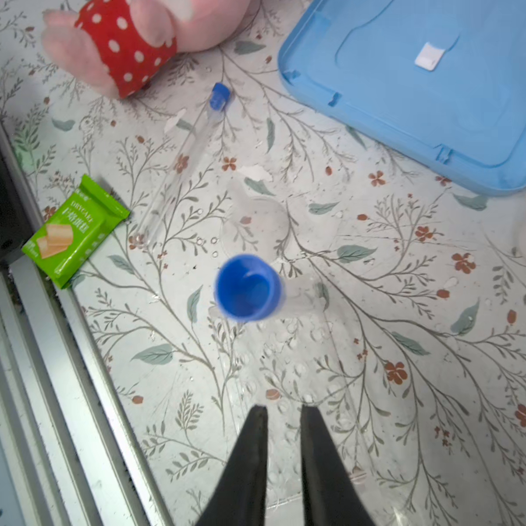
If the pink plush were turned to face toward the green packet at pixel (81, 223), which way would it face in the image, left or right?
Answer: left
Suppose a hand presses on the camera-view left side of the pink plush and shoves it sideways; will the pink plush go away from the gripper or toward the gripper?
Answer: toward the gripper
If a rail moved the gripper sideways until it reached the blue cap at pixel (222, 94), would it carry the gripper left or right in the camera image?
Answer: left
Would the green packet at pixel (81, 223) have to shift left in the image to move horizontally toward the blue cap at pixel (222, 94)?
Answer: no
